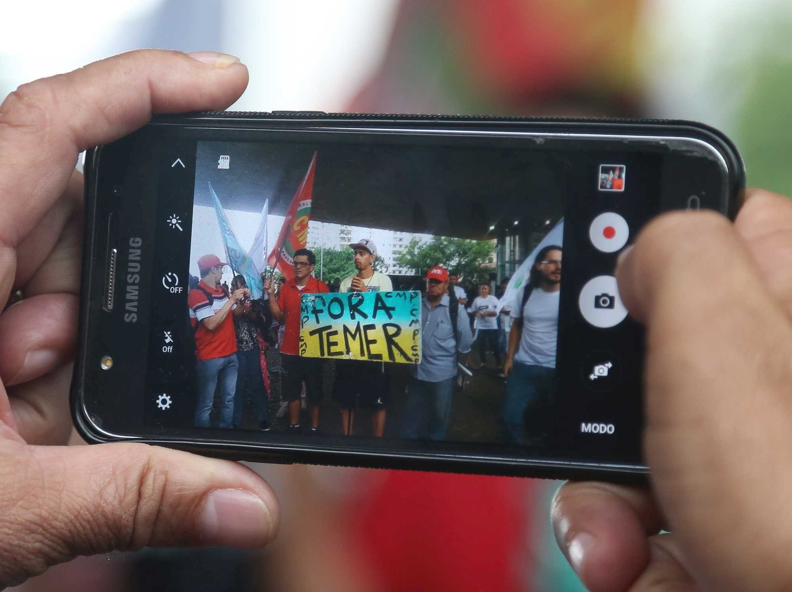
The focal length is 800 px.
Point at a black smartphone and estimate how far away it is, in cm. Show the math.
Pixel: (423, 268)
Edge pixels: (80, 301), (732, 211)
Apparent size = sqrt((732 - 80)^2 + (301 - 211)^2) = 658 px
Actual size ≈ 14.2 cm
Distance = focal length * actual size / apparent size = 800 * 14.2 / 658 = 17.3 cm
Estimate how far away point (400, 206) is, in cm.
17.3
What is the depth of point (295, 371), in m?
0.175
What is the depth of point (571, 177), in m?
0.169
